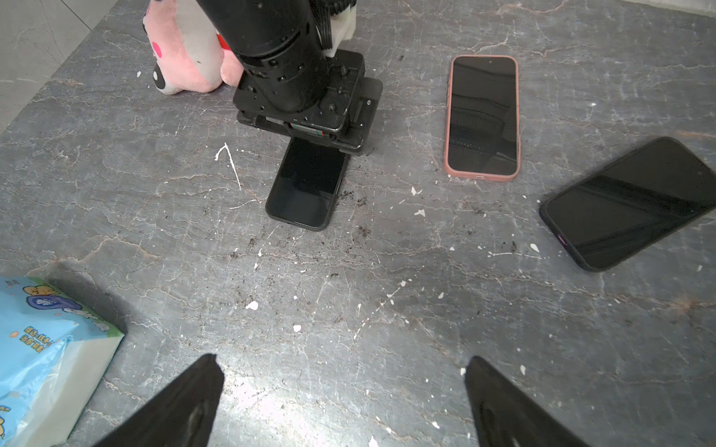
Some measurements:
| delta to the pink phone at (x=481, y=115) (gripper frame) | Right: 15 centimeters; up: 6 centimeters; forward: 24 centimeters. |
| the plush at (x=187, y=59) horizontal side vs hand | Left. |
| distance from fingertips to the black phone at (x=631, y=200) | 32 centimeters. |
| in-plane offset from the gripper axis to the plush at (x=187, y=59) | Left: 19 centimeters; up: 12 centimeters. |
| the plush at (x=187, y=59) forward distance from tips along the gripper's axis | 27 centimeters. |
